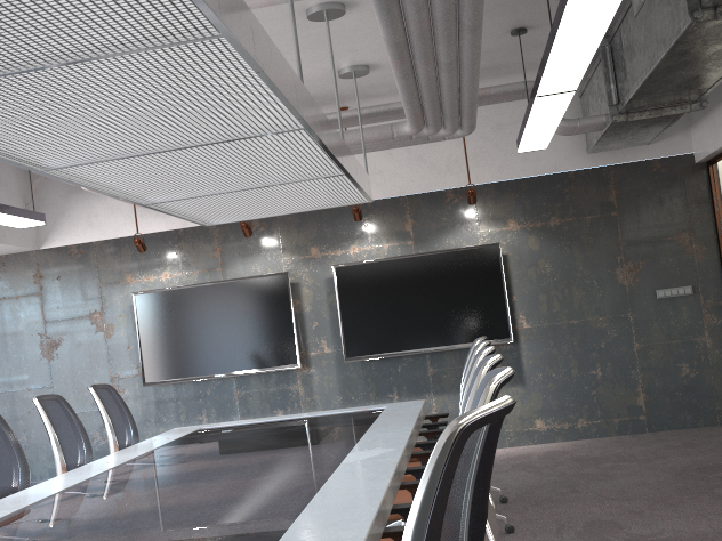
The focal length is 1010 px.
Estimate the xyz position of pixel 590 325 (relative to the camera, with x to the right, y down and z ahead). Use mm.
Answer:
(2155, 527, 9719)

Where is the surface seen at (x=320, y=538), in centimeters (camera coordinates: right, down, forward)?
(-12, 78, 294)

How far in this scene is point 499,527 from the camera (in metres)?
6.27

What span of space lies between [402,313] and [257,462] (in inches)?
196

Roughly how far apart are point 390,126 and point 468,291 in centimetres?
220

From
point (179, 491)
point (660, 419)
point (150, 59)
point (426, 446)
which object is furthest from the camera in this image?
point (660, 419)

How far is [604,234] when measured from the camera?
9.74 m

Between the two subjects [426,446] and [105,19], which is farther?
[426,446]

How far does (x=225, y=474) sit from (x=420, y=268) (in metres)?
5.37

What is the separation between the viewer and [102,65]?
3321 mm

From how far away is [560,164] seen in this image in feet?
32.2

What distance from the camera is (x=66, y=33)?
2946 mm

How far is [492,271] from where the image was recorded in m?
9.70

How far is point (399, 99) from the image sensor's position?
940 centimetres

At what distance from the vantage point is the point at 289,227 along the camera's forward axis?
33.0ft

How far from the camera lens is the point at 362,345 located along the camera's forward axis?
9.80 meters

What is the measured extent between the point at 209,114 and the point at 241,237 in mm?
5863

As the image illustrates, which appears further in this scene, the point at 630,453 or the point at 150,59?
the point at 630,453

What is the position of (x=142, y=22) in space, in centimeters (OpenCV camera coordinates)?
(-64, -73, 295)

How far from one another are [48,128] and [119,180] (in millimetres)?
1475

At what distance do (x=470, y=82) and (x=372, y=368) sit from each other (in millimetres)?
4004

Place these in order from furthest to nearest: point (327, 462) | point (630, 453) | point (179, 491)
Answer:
point (630, 453) > point (327, 462) > point (179, 491)

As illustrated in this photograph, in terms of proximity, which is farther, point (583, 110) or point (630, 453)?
point (583, 110)
